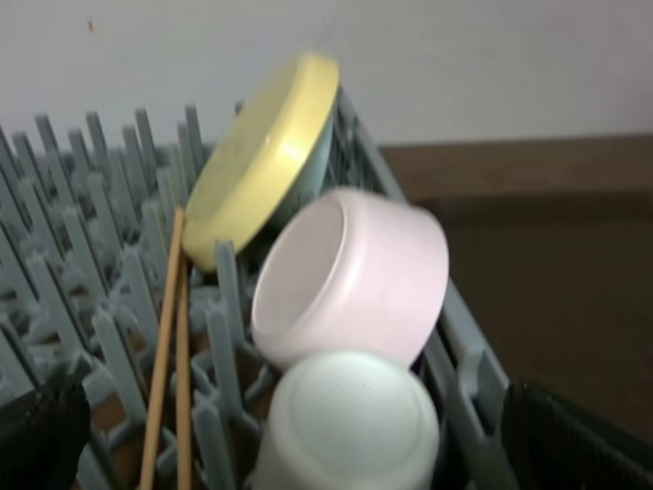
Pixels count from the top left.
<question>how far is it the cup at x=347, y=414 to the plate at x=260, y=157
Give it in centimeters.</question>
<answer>16.0 centimeters.</answer>
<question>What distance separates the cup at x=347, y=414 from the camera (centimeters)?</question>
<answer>14.9 centimeters.</answer>
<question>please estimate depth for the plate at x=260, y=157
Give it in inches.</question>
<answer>10.1 inches.</answer>
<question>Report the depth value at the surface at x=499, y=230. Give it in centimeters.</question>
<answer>43.3 centimeters.</answer>
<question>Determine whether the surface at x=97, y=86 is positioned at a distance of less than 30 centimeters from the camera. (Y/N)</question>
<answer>N.</answer>
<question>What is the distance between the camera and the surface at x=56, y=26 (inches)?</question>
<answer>19.2 inches.</answer>
